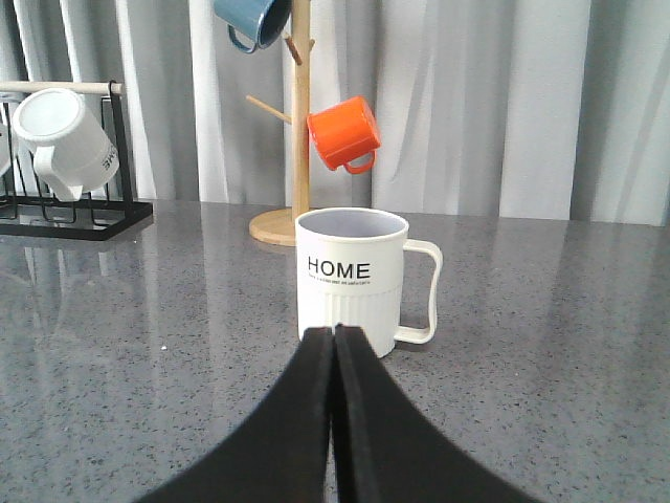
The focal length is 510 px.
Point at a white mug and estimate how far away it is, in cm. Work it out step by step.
Pixel: (75, 159)
Opposite edges: (33, 162), (96, 121)
Span in the image = √((96 - 33)² + (162 - 121)²) = 75 px
Physical span ≈ 8.4 cm
Distance from the camera = focal length × physical span / span in the image = 510 × 8.4 / 75 = 57.1 cm
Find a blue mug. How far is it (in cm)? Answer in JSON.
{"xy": [259, 20], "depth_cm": 58.8}
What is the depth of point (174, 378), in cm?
35.6
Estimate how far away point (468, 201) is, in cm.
76.6
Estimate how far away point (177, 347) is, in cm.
39.5
